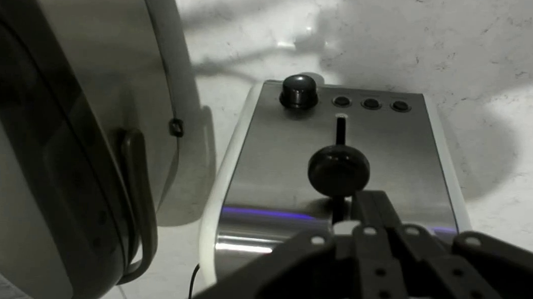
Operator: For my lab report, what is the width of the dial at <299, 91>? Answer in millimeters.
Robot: 27 mm
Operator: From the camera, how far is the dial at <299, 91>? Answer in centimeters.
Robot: 27.0 cm
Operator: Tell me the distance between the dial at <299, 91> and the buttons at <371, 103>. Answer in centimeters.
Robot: 5.7 cm
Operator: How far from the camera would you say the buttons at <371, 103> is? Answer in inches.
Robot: 11.2 in
